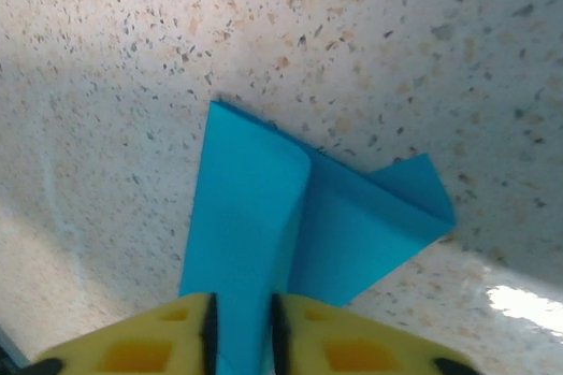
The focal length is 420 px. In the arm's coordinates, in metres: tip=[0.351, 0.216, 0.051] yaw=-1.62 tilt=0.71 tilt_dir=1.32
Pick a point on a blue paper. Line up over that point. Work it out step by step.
Blue paper: at (288, 220)
Going straight down, the gripper lands at: (330, 245)
Error right in the image ≈ -0.013 m
Error up in the image ≈ 0.005 m
Image right, in the arm's axes = (cos(yaw), sin(yaw)) = (cos(-1.62), sin(-1.62)) = (-0.049, -0.999)
Image up, in the arm's axes = (-sin(yaw), cos(yaw)) = (0.999, -0.049)
Move = error right × image right + error up × image up = -0.013 × (-0.049, -0.999) + 0.005 × (0.999, -0.049) = (0.006, 0.013) m
New position = tip + move = (0.351, 0.216) + (0.006, 0.013) = (0.357, 0.229) m
Distance to move = √(0.006² + 0.013²) = 0.014 m
Lined up already (within 0.02 m)? 0.014 < 0.02, so yes
